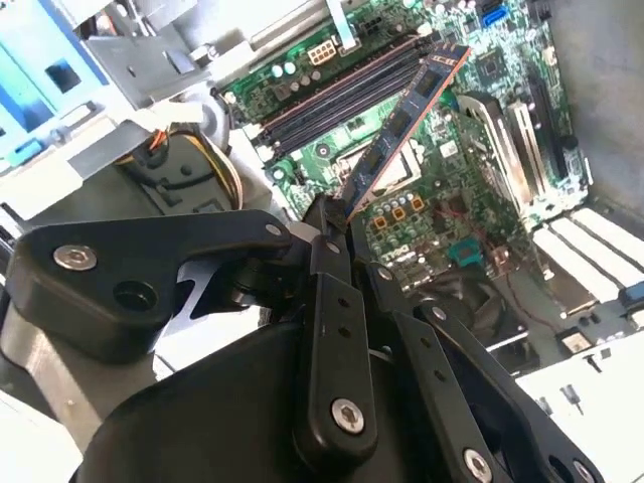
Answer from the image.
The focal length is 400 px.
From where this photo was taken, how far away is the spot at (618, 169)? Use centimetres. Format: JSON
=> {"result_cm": 31.3}
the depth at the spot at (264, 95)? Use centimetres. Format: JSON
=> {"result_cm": 31.4}
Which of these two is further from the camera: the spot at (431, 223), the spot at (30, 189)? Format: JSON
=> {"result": "spot at (431, 223)"}
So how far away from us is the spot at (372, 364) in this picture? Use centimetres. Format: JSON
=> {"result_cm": 8.6}
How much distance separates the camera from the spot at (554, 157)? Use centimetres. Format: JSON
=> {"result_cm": 34.0}
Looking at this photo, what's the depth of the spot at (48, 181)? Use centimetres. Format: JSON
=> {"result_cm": 19.3}
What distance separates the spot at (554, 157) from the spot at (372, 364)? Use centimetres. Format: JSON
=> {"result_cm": 33.2}
